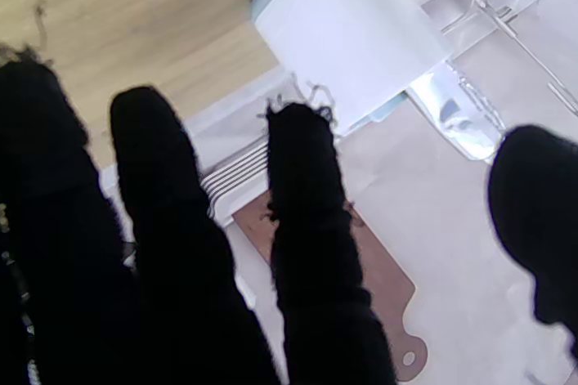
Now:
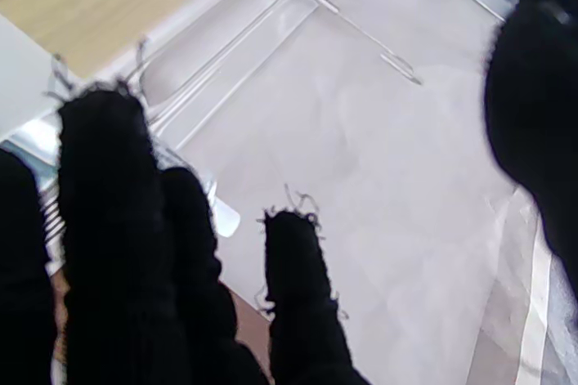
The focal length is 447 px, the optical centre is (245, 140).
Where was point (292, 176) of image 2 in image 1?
[448, 169]
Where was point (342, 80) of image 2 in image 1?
[509, 97]
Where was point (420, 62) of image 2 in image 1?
out of view
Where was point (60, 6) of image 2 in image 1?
out of view
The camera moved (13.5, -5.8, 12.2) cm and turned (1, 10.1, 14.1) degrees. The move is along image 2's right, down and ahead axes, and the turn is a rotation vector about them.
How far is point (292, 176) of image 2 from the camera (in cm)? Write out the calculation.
Match in image 1: (448, 169)
Lens distortion: small
Without the rotation = (448, 169) rotated by (-1, -10.1, -14.1) degrees = (362, 137)
Parallax in x = 362 - 292 = 70 px
Pixels from centre = 362 - 245 = 117 px
Depth = (focal length * move right - pixels from centre * move ahead) / parallax = (447 * 13.5 - 117 * 12.2) / 70 = (6034.5 - 1427.4) / 70 = 4607.1 / 70 = 65.8 cm
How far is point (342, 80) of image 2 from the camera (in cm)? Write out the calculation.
Match in image 1: (509, 97)
Lens distortion: small
Without the rotation = (509, 97) rotated by (-1, -10.1, -14.1) degrees = (397, 59)
Parallax in x = 397 - 342 = 55 px
Pixels from centre = 397 - 245 = 152 px
Depth = (focal length * move right - pixels from centre * move ahead) / parallax = (447 * 13.5 - 152 * 12.2) / 55 = (6034.5 - 1854.4) / 55 = 4180.1 / 55 = 76.0 cm
